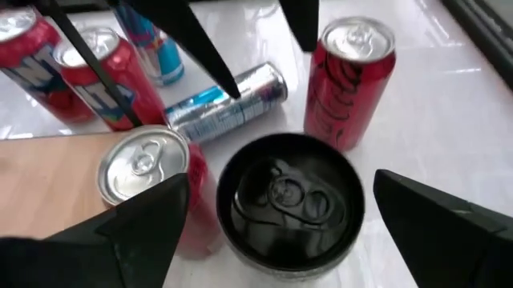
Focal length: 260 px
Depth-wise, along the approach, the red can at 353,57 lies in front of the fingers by 10.0 centimetres.
